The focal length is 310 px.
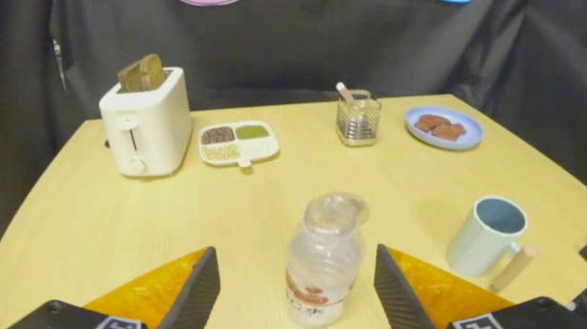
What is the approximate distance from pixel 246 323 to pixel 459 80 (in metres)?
1.075

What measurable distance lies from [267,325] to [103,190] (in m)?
0.379

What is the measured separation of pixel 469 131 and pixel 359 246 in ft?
1.905

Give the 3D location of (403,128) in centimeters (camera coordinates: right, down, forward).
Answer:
(25.4, -9.1, 68.5)

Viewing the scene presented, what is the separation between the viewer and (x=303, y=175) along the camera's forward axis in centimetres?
53.6

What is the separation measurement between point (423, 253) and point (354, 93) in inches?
15.33

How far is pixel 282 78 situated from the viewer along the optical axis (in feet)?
2.795

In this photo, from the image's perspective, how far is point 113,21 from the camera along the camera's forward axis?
0.646 m

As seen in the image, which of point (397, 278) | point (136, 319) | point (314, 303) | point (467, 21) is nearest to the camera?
point (136, 319)

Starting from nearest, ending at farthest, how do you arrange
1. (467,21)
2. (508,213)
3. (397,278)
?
1. (397,278)
2. (508,213)
3. (467,21)

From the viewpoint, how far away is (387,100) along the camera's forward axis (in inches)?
32.83

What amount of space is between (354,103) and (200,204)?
0.354 meters

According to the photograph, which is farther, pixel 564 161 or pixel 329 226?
pixel 564 161

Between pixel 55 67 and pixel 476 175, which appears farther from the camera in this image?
pixel 55 67

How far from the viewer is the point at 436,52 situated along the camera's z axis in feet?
2.842

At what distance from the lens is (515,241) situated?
0.951ft

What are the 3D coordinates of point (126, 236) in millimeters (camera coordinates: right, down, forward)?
(-241, 125, 396)

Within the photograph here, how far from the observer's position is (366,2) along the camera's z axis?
73.8cm

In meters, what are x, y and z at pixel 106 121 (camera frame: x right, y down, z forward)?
(-0.307, -0.073, 0.440)

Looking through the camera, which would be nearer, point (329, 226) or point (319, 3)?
point (329, 226)

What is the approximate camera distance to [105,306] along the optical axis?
8.7cm

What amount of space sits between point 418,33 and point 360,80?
0.848ft

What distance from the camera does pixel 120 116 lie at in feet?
1.418
